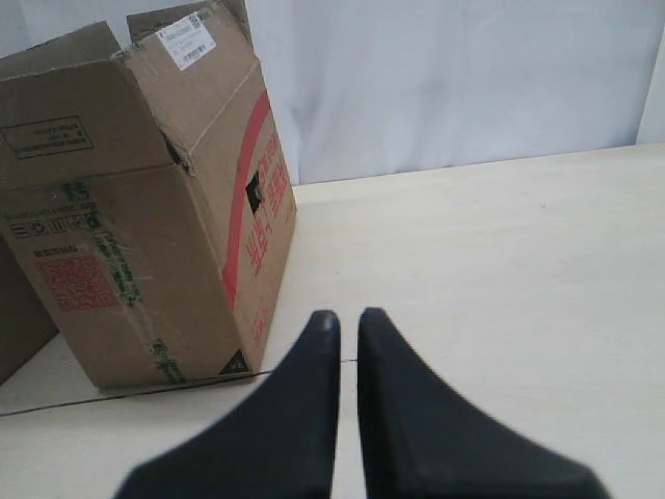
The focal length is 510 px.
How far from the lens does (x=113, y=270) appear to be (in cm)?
32.4

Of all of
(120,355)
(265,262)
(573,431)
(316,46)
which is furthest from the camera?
(316,46)

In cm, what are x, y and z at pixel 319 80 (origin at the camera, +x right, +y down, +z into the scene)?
(-1.4, -18.0, 62.3)

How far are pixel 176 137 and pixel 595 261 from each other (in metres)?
0.362

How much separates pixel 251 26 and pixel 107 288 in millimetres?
376

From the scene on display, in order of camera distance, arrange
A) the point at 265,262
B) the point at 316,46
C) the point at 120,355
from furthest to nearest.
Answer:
the point at 316,46 → the point at 265,262 → the point at 120,355

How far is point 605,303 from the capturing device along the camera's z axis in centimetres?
39.8

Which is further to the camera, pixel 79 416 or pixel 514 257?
pixel 514 257

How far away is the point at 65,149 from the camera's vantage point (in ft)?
0.933

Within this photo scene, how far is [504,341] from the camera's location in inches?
14.66

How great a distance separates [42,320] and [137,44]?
0.977 feet

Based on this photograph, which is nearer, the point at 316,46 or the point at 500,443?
the point at 500,443

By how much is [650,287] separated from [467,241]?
155mm

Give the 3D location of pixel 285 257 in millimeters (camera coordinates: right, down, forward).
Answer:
(-45, 28, 499)

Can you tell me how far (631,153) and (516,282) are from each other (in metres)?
0.328

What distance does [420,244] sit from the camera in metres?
0.508

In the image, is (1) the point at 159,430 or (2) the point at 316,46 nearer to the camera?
(1) the point at 159,430

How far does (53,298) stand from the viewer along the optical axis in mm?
336

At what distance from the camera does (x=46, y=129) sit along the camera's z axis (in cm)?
27.9

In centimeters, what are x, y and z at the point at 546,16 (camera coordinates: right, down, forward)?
(24.7, -24.5, 59.5)

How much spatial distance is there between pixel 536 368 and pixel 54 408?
346mm

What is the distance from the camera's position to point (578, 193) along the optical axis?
56.1 cm

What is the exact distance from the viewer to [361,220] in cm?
57.0
